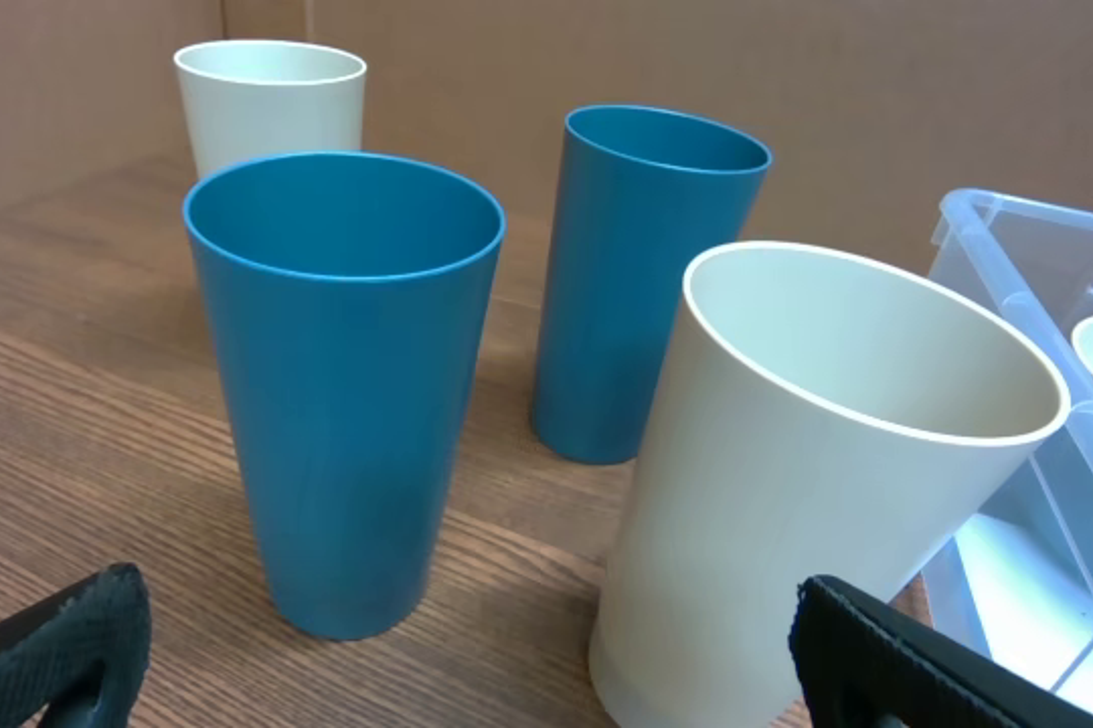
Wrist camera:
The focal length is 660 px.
Query: how long is the thing, the light blue cup at (347, 239)
[mm]
Result: About 164 millimetres, I think.
Query: Grasp planning: width of the light blue cup at (347, 239)? [mm]
Result: Probably around 74 millimetres.
Query: Looking at this photo, what's the depth of the light blue cup at (347, 239)? [mm]
Result: Approximately 236 millimetres.
